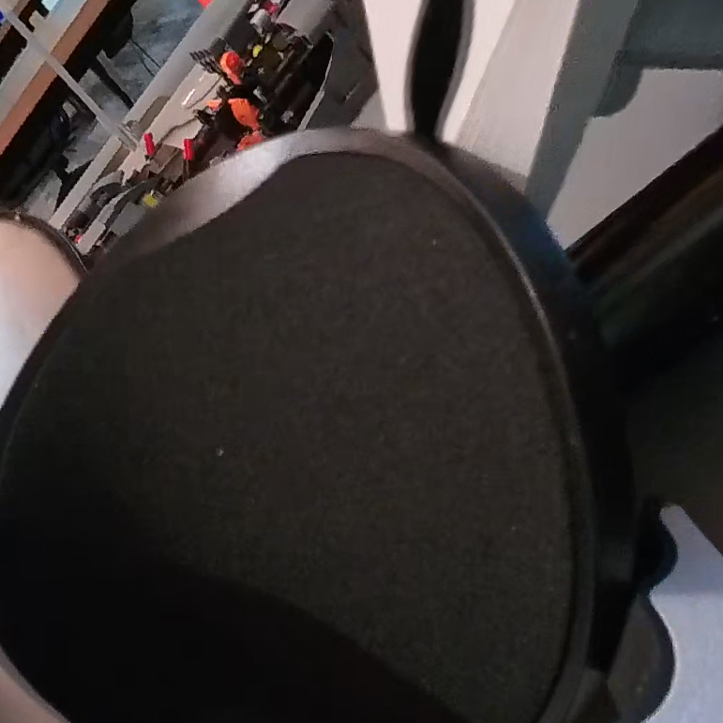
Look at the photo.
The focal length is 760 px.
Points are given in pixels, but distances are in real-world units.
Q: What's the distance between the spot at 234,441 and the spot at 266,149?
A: 0.045 m
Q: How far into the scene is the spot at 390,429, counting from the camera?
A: 0.111 m
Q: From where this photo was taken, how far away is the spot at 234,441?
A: 0.118 m
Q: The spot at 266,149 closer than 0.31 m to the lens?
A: Yes
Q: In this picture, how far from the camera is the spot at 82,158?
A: 4.334 m
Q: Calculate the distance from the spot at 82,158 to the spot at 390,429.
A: 4.606 m
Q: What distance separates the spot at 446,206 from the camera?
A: 0.110 m
